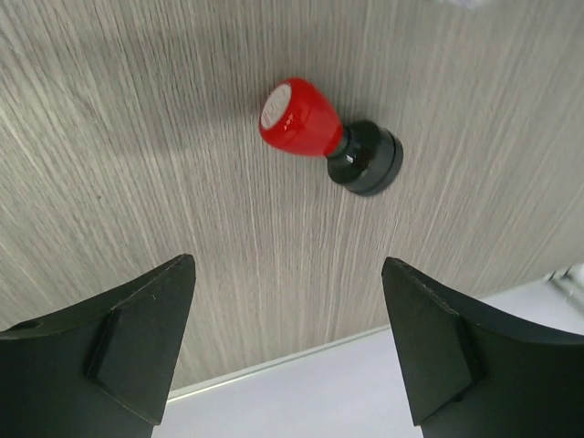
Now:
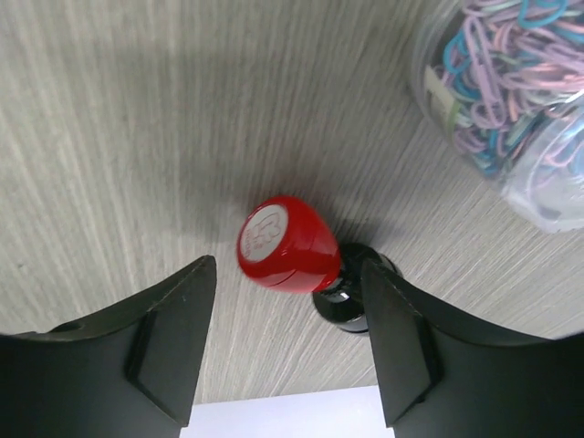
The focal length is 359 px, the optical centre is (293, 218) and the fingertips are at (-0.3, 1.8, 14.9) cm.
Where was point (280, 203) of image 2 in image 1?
[285, 83]
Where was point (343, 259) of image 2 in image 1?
[344, 126]
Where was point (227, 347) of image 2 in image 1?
[274, 275]
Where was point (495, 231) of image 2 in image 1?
[465, 96]
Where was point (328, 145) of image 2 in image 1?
[307, 29]
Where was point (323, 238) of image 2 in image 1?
[324, 105]
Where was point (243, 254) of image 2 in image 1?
[262, 124]
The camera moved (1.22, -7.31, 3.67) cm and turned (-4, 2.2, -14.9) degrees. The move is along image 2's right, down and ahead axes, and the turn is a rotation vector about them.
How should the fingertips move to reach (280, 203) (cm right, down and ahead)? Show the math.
In image 1: (285, 83)
Lens distortion: small
With the camera's turn undone = (285, 83) rotated by (4, -2.2, 14.9) degrees = (310, 55)
Disparity in y = 55 - 203 = -148 px
Pixels from centre = 55 - 218 = -163 px
Depth = (focal length * move down - pixels from centre * move ahead) / disparity = (359 * (-7.31) - (-163) * 3.67) / (-148) = (-2624.29 - (-598.21)) / (-148) = -2026.08 / (-148) = 13.7 cm
Right of the camera = (x - centre x) * depth / focal length = (280 - 293) * 13.7 / 359 = -0.5 cm
Down from the camera = (y - centre y) * depth / focal length = (203 - 218) * 13.7 / 359 = -0.6 cm
Offset = (right, down, depth) - fingertips = (-0.5, -0.6, 13.7) - (-0.3, 1.8, 14.9) = (-0.2, -2.4, -1.2) cm
Is that point where the fingertips would close? no
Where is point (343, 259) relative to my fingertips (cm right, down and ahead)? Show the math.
In image 1: (344, 126)
Lens distortion: small
With the camera's turn undone = (344, 126) rotated by (4, -2.2, 14.9) degrees = (356, 114)
Disparity in y = 114 - 259 = -145 px
Pixels from centre = 114 - 218 = -104 px
Depth = (focal length * move down - pixels from centre * move ahead) / disparity = (359 * (-7.31) - (-104) * 3.67) / (-145) = (-2624.29 - (-381.68)) / (-145) = -2242.61 / (-145) = 15.5 cm
Right of the camera = (x - centre x) * depth / focal length = (343 - 293) * 15.5 / 359 = 2.2 cm
Down from the camera = (y - centre y) * depth / focal length = (259 - 218) * 15.5 / 359 = 1.8 cm
Offset = (right, down, depth) - fingertips = (2.2, 1.8, 15.5) - (-0.3, 1.8, 14.9) = (2.5, 0.0, 0.6) cm
Is that point where the fingertips would close? maybe
